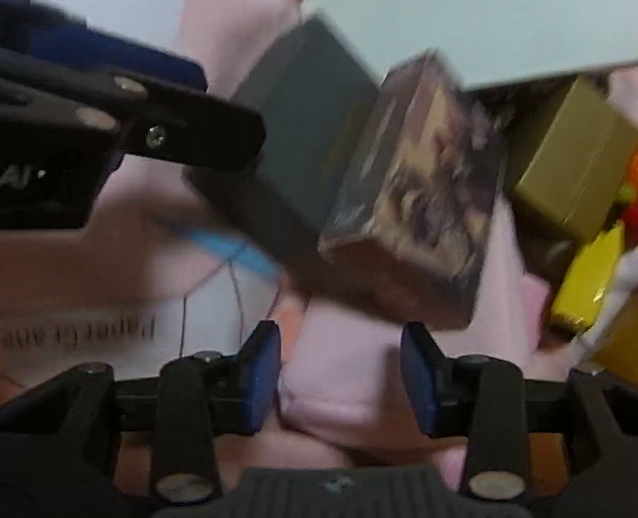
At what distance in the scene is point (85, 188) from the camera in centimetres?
8.1

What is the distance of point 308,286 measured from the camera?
18.9cm

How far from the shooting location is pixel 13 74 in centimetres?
7.7

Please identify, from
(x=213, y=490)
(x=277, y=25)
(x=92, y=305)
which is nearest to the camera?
(x=213, y=490)

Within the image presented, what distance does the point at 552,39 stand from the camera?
199 millimetres

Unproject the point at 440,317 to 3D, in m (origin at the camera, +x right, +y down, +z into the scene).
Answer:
(0.040, 0.020, 0.173)

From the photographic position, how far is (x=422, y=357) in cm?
11.3

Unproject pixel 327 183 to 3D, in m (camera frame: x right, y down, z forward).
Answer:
(0.003, -0.024, 0.168)

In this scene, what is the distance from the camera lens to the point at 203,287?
0.170m

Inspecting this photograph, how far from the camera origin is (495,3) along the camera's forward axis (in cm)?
19.9

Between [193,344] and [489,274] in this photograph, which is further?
[489,274]

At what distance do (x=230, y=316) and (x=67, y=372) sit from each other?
87 millimetres

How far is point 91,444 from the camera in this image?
6.9cm

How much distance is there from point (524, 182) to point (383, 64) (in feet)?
0.242

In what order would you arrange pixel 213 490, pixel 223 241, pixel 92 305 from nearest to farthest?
pixel 213 490, pixel 92 305, pixel 223 241

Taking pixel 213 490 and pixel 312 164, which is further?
pixel 312 164

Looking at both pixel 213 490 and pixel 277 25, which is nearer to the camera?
pixel 213 490

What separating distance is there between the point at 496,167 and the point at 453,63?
4.7 cm

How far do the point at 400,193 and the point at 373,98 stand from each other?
4.8 centimetres

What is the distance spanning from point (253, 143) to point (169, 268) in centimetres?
5.1

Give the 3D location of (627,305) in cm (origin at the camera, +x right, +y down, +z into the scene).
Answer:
(14.4, 2.5, 22.0)

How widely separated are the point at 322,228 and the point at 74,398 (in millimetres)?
99

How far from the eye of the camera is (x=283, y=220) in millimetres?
165
